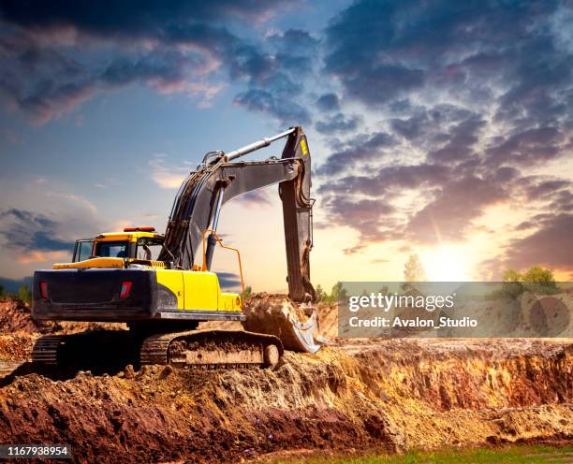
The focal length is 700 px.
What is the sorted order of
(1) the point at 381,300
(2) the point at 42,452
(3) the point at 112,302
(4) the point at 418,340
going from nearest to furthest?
(2) the point at 42,452 < (3) the point at 112,302 < (4) the point at 418,340 < (1) the point at 381,300

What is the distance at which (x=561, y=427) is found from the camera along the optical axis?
2041 cm

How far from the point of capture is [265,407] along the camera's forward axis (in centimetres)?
1441

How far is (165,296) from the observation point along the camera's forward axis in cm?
1306

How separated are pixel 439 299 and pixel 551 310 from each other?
6.03 m

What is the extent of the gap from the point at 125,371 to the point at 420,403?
34.8ft

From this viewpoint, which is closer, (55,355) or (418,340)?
(55,355)

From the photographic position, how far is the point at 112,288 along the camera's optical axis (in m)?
13.0

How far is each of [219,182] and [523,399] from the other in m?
14.8

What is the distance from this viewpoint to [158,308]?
12906mm

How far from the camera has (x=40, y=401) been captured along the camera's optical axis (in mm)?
11305

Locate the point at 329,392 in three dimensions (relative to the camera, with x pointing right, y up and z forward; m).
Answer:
(1.04, -3.92, 17.03)

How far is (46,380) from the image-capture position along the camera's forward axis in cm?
1199

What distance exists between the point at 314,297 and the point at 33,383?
9.98m

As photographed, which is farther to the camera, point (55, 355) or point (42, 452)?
point (55, 355)

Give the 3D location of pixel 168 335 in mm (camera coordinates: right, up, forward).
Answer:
(-2273, -2001, 13508)

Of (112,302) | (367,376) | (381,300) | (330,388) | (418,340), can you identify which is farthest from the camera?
(381,300)

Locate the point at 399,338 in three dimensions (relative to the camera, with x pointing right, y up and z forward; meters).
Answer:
(4.76, -4.48, 29.47)

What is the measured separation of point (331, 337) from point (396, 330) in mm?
3023

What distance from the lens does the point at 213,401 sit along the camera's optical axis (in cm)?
1323

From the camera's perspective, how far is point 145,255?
47.1 ft

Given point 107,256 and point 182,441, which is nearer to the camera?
point 182,441

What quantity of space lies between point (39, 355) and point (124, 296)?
10.5ft
